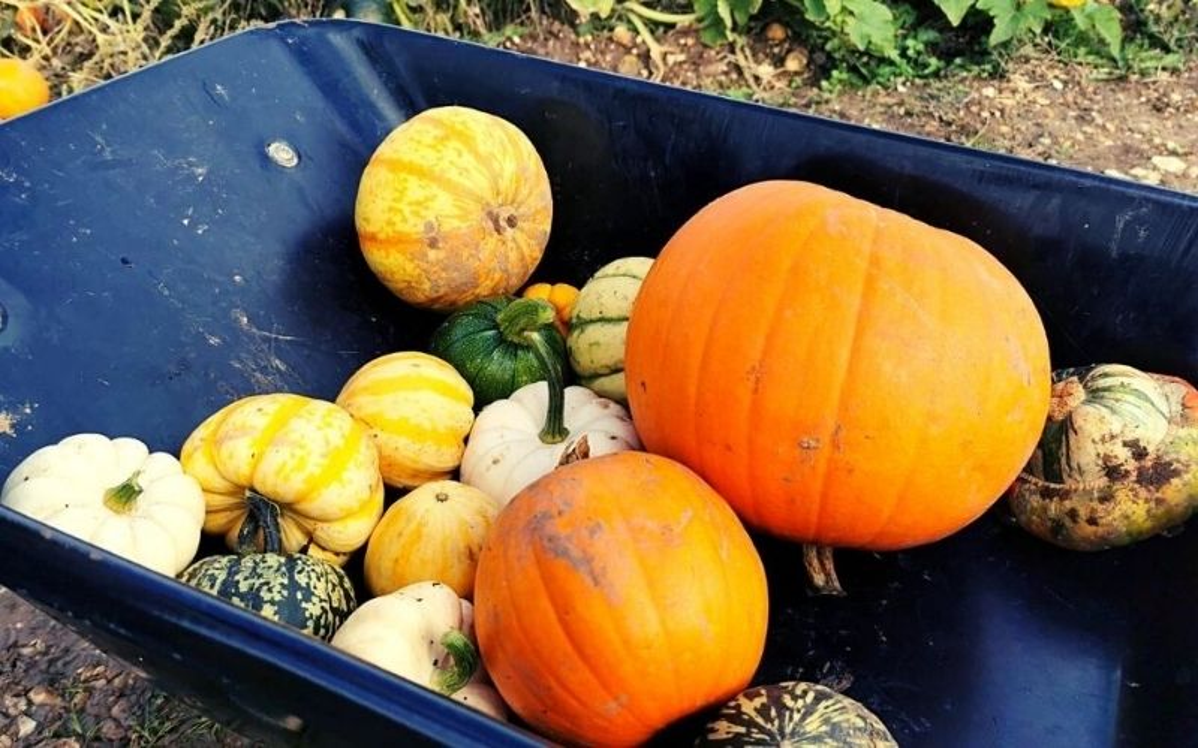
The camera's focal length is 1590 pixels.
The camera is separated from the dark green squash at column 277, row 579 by 87.7 centimetres.
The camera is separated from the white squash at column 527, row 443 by 98.3 centimetres.
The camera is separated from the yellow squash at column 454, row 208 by 104.6 centimetres.
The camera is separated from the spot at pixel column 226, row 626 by 72.3 centimetres.
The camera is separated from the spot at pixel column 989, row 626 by 94.1 centimetres.
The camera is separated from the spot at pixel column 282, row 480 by 91.1 centimetres.
